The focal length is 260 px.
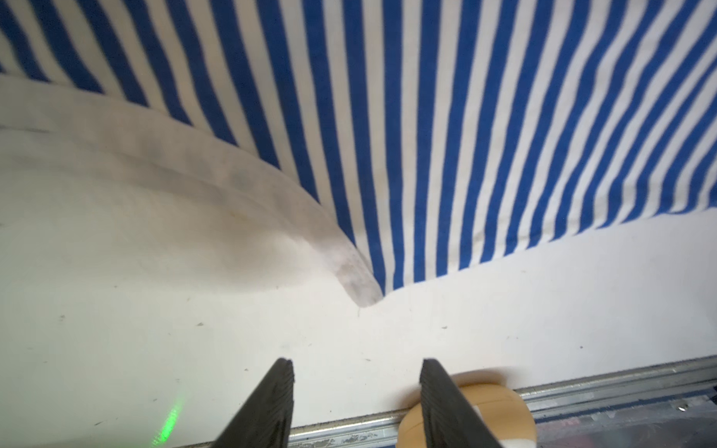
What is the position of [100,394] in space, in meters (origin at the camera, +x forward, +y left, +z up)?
(0.153, 0.154, -0.095)

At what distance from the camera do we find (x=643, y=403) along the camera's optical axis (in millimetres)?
242

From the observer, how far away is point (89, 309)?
4.39 inches

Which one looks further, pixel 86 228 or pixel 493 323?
pixel 493 323

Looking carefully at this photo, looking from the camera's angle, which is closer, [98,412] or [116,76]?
[116,76]

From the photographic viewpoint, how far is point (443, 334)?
0.15 meters

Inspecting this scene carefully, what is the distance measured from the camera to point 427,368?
8.8cm

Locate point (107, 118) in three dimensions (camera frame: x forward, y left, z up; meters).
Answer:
(0.070, 0.068, 0.027)

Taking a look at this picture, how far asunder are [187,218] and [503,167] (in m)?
0.11

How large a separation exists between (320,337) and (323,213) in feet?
0.26

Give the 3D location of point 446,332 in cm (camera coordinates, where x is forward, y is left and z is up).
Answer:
(14.9, -5.1, -5.8)

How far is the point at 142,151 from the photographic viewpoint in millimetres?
75

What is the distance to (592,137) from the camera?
0.09 metres

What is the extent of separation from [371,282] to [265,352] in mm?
78

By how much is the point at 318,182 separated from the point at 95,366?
0.523 feet

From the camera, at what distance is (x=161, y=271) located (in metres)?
0.10

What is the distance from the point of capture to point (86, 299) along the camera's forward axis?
10.8cm

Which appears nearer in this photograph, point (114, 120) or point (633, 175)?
point (114, 120)

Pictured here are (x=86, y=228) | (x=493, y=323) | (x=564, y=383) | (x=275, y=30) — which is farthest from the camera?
(x=564, y=383)

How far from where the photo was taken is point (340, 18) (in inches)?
2.48

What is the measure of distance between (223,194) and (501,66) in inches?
3.60

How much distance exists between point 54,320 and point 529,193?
206 mm

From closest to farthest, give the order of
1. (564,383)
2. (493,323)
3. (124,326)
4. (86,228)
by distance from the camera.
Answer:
(86,228) → (124,326) → (493,323) → (564,383)
